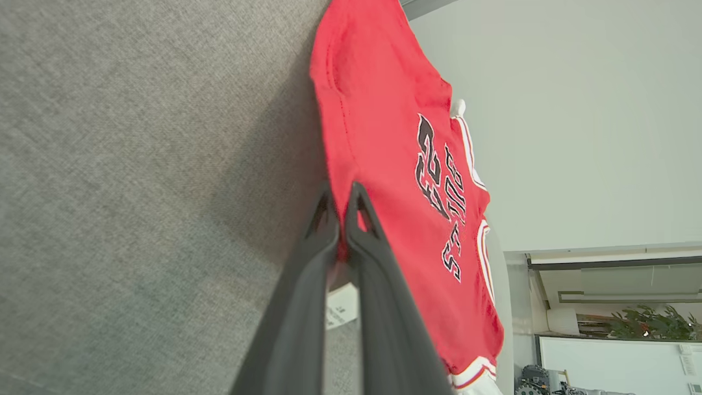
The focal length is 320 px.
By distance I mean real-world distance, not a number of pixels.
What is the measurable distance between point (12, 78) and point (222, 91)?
0.075 m

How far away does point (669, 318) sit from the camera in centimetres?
370.3

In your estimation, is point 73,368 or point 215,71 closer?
point 73,368

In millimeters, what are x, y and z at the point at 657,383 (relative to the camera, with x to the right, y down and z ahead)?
(2617, 1593, 2795)

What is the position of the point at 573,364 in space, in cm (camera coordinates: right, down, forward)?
(213.9, 160.1, 319.9)

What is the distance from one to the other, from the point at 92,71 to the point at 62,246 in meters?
0.063

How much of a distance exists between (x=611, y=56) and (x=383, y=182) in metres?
0.742

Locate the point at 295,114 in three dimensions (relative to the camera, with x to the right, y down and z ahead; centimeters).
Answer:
(-3.3, -4.9, 18.3)

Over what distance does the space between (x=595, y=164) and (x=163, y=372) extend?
105.4 cm

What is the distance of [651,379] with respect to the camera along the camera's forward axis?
2830mm

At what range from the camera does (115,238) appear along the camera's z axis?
113mm

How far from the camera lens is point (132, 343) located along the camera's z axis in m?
0.119

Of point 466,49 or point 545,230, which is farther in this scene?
point 545,230

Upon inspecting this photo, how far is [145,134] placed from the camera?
11.9cm

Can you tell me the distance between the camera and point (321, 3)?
0.711 ft

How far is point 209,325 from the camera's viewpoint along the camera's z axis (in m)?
0.142

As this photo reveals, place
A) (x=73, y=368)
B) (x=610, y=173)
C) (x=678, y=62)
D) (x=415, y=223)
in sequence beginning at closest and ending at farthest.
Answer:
(x=73, y=368), (x=415, y=223), (x=678, y=62), (x=610, y=173)

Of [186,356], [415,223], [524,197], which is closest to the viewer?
[186,356]

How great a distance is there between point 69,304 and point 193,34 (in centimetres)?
11.9

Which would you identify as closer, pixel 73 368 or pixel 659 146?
pixel 73 368

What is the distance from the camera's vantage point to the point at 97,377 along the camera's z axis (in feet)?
0.365

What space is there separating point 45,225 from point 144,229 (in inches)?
1.22

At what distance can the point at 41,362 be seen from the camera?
0.098m
